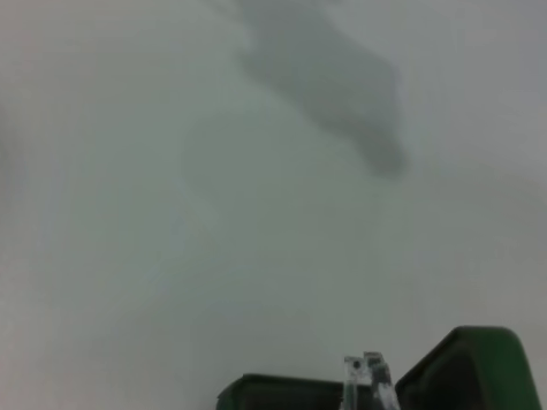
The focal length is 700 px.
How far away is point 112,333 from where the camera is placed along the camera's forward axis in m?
0.222

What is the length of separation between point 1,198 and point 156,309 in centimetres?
6.2

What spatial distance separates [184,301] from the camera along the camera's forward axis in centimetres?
24.1

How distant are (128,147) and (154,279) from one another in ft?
0.177

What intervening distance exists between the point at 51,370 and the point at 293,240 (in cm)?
10.9

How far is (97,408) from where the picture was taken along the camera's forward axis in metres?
0.209

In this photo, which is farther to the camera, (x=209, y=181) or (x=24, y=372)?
(x=209, y=181)

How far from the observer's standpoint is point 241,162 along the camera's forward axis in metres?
0.289

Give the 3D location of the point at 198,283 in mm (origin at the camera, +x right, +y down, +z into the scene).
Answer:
(-27, 28, 247)

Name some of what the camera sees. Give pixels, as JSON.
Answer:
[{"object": "open case", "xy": [472, 405]}]

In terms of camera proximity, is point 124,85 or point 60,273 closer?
point 60,273

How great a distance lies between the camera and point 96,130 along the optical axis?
10.18 inches

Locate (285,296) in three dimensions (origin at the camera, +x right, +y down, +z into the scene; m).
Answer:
(0.004, 0.035, 0.264)

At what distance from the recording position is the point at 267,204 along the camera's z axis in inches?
11.09

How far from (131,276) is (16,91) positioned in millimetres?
80

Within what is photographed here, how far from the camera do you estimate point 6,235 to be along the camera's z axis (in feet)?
0.726

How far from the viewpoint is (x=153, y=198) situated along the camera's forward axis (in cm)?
25.5
